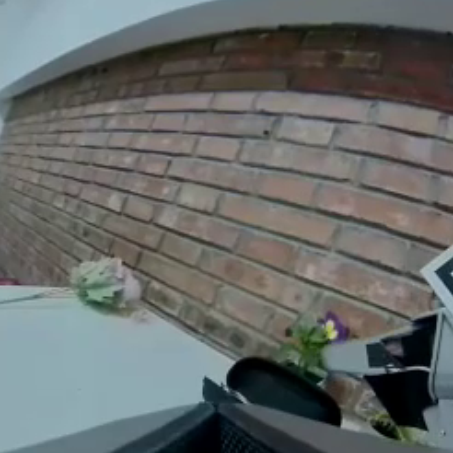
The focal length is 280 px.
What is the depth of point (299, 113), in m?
0.486
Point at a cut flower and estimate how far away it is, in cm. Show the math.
Location: (107, 282)
Endpoints: (70, 285), (139, 285)
Size in pixels = 139 - 70 = 69 px
True size ≈ 13.9 cm
Distance = focal length · true size / size in pixels = 280 · 13.9 / 69 = 56.4 cm
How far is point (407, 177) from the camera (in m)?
0.382
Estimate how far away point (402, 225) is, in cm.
38.3
